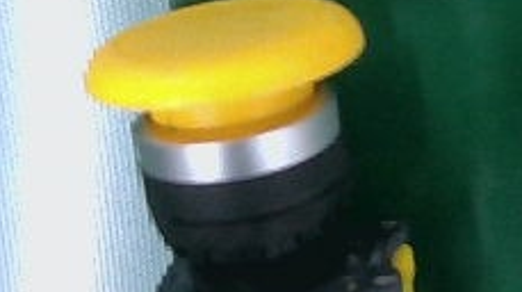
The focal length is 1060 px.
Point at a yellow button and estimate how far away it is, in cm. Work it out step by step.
Location: (231, 65)
Opposite edges: (90, 90), (362, 44)
Apparent span = √((362 - 90)² + (90 - 44)²) = 276 px
Real span ≈ 4.0 cm
Depth = focal length · real span / apparent span = 1060 · 4.0 / 276 = 15.4 cm
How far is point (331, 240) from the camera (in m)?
0.15
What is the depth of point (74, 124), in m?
0.18
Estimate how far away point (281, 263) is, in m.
0.15
